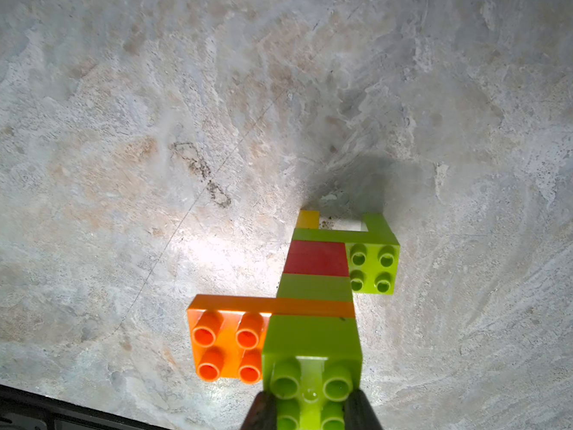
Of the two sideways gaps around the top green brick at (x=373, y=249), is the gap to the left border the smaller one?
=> no
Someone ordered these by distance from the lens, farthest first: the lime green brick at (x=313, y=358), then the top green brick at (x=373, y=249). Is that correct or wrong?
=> wrong
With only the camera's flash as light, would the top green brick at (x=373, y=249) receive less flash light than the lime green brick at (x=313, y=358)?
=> yes
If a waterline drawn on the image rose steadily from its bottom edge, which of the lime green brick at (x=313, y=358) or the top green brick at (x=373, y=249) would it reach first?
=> the lime green brick
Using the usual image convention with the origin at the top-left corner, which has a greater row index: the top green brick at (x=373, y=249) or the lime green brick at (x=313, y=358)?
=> the lime green brick
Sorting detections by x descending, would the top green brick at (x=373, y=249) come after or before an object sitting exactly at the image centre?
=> before
